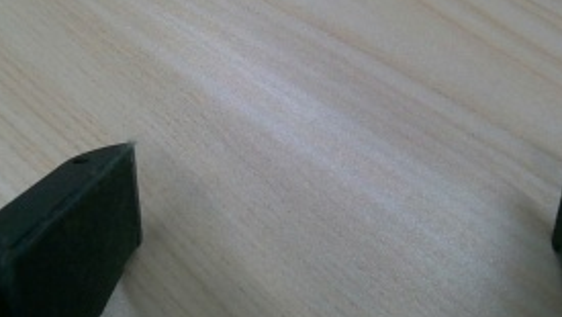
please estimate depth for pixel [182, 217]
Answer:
approx. 10.3 cm
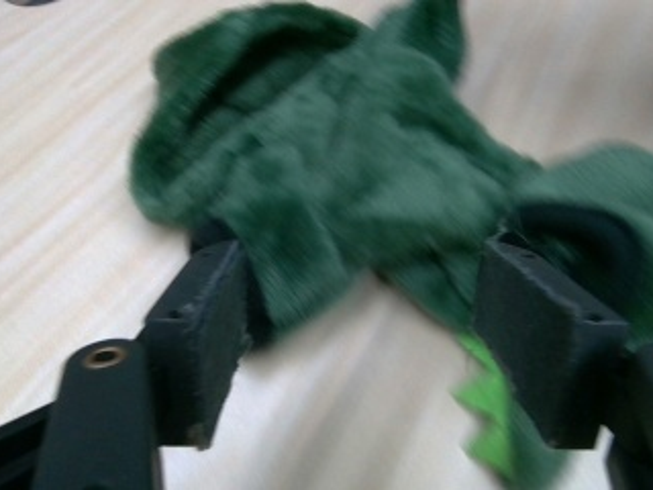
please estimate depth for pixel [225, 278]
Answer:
approx. 8.5 cm
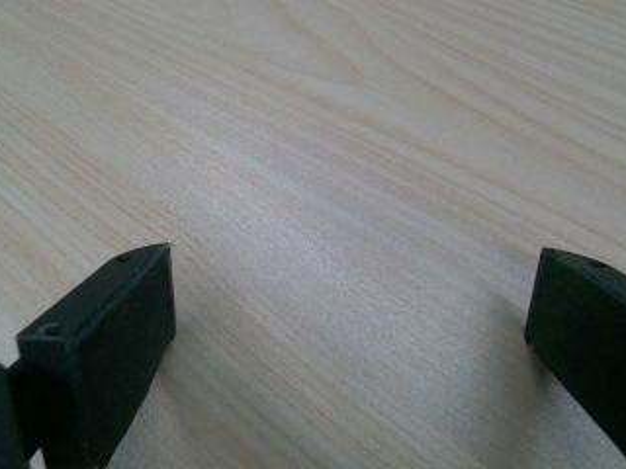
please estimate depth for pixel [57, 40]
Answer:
approx. 15.2 cm
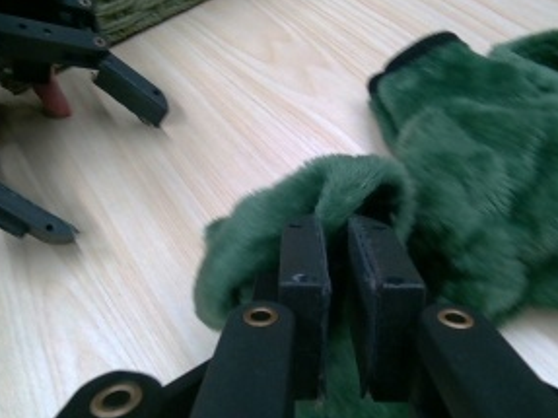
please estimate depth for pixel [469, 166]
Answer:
approx. 15.3 cm
